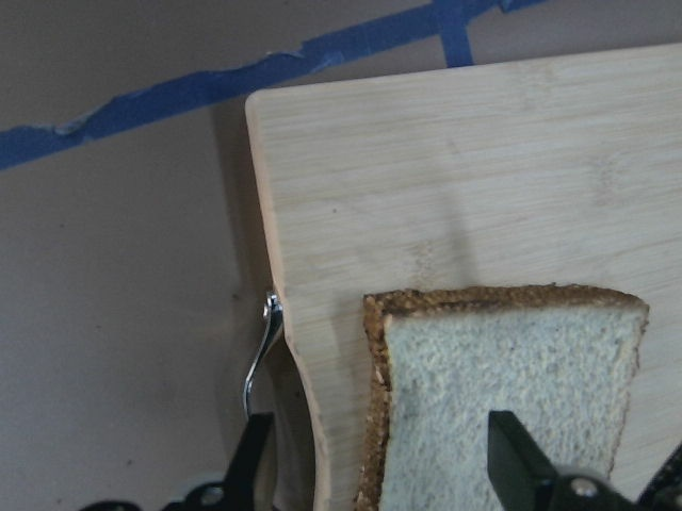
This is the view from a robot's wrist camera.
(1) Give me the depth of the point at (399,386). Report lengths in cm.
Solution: 16.5 cm
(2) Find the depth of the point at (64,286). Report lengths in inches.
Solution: 6.1 in
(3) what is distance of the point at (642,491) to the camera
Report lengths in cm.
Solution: 22.7 cm
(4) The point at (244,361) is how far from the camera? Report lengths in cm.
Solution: 17.6 cm
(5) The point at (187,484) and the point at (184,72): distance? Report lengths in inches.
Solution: 5.7 in
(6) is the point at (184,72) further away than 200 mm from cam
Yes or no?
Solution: No
